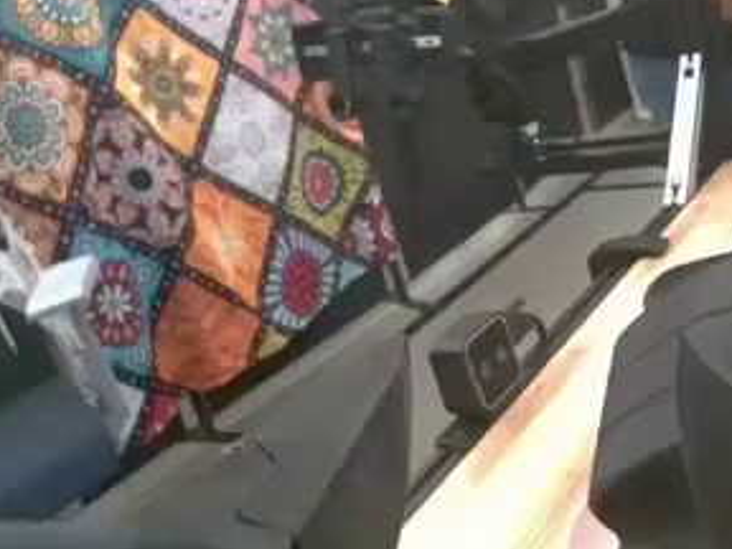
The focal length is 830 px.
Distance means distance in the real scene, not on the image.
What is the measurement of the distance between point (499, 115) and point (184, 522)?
34.87 inches

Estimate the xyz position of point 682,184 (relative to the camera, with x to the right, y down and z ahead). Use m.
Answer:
(0.283, -0.080, 0.704)

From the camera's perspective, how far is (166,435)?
7.639ft

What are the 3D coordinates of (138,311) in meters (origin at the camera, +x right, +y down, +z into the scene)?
(-0.586, 0.093, 2.264)

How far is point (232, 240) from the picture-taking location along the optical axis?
2.467 m

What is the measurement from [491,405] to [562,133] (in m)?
0.553

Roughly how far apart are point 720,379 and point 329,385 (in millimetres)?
43

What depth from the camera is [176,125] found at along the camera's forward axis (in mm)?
2336

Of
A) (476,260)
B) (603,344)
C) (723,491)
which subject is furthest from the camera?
(476,260)

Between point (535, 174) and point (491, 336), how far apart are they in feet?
1.596

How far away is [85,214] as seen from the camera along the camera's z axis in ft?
7.064

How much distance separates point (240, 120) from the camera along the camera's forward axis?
97.77 inches

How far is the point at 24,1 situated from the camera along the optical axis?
2029 millimetres

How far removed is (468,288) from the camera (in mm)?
2978

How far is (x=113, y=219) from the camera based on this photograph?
2207 mm

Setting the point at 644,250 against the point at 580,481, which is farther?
the point at 644,250

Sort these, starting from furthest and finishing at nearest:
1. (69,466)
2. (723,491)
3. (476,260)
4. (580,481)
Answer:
1. (476,260)
2. (69,466)
3. (580,481)
4. (723,491)

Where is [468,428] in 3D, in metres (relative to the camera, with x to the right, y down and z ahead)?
(0.060, 0.088, 0.476)

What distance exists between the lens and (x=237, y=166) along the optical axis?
248.0cm

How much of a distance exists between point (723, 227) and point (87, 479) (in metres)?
1.173

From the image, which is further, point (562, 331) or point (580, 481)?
point (562, 331)

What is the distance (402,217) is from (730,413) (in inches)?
116.81

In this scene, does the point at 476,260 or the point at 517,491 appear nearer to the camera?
the point at 517,491
